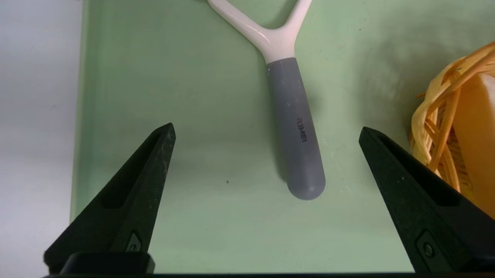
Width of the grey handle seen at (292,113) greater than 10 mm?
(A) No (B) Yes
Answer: (B)
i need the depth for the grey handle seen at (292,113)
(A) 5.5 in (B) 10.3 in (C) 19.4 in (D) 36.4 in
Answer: (A)
